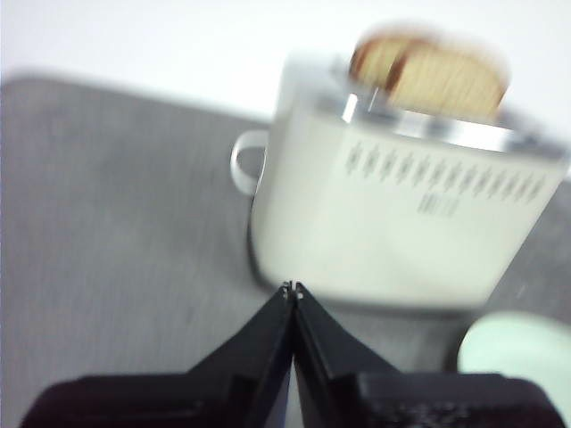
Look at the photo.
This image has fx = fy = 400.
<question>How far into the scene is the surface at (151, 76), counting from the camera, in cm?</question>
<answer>73.6 cm.</answer>
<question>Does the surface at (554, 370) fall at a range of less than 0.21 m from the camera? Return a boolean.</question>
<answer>False</answer>
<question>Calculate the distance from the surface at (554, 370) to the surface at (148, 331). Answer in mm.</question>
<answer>357 mm.</answer>
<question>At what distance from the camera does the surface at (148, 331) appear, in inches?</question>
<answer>12.2 in.</answer>
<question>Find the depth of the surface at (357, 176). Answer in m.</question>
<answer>0.301 m.</answer>
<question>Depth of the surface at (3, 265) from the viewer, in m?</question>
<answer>0.332 m.</answer>
